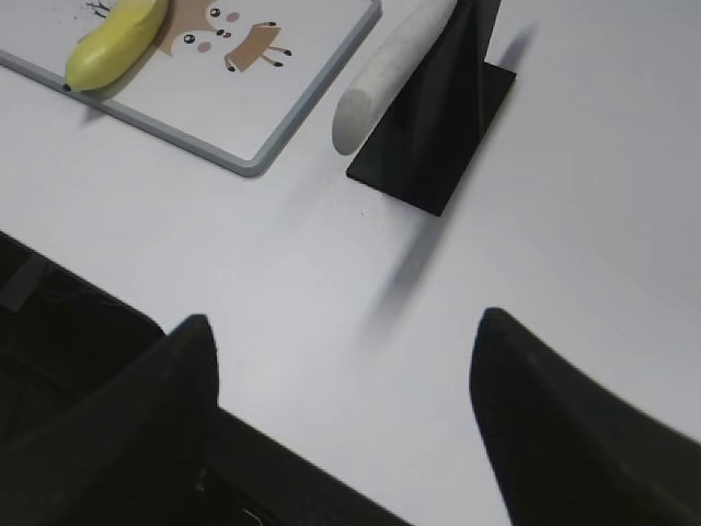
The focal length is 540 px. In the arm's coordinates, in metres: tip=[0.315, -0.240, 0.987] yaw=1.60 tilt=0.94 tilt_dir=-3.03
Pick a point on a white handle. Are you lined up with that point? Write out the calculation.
White handle: at (389, 68)
Going straight down, the gripper lands at: (384, 467)
Gap right in the image ≈ 0.015 m
Gap up in the image ≈ 0.154 m
Image right, in the arm's axes = (cos(yaw), sin(yaw)) = (cos(1.60), sin(1.60)) = (-0.029, 1.000)
Image up, in the arm's axes = (-sin(yaw), cos(yaw)) = (-1.000, -0.029)
Move = gap right × image right + gap up × image up = 0.015 × (-0.029, 1.000) + 0.154 × (-1.000, -0.029) = (-0.154, 0.011) m
New position = tip + move = (0.315, -0.240) + (-0.154, 0.011) = (0.161, -0.229) m
Length of the move = √((-0.154)² + 0.011²) = 0.154 m
Lined up (within 0.02 m)? 0.154 ≥ 0.02, so no
